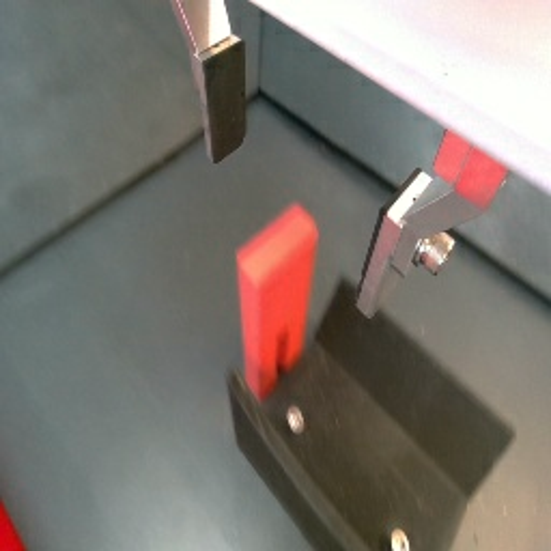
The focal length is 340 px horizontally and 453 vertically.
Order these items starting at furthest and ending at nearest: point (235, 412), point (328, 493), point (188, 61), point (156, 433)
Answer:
point (188, 61)
point (156, 433)
point (328, 493)
point (235, 412)

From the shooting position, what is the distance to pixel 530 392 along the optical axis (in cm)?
23.3

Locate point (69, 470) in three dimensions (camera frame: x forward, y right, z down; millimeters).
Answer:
(206, -123, 89)

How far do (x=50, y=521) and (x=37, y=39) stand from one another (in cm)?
27.5

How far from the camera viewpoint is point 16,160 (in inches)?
10.70

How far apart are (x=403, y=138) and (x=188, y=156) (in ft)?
0.70

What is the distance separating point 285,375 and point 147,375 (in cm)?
9.7

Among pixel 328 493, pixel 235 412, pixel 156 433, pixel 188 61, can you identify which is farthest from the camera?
pixel 188 61

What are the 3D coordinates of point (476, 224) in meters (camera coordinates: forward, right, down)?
(0.284, 0.177, -0.034)

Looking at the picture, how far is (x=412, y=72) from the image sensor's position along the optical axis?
0.07 meters

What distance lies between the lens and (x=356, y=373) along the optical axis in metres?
0.23

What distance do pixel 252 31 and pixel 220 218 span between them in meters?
0.19

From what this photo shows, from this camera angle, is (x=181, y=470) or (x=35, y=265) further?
(x=35, y=265)

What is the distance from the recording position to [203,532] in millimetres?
192

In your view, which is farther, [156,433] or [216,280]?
[216,280]

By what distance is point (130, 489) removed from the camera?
0.20 m

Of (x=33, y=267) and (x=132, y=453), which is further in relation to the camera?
(x=33, y=267)

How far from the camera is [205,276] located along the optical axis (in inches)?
10.91

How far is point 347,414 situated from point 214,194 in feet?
0.64

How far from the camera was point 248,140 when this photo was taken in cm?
36.2

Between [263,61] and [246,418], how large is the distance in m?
0.33

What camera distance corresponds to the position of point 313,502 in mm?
148

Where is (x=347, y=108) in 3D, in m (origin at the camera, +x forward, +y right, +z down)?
(0.345, 0.081, -0.131)
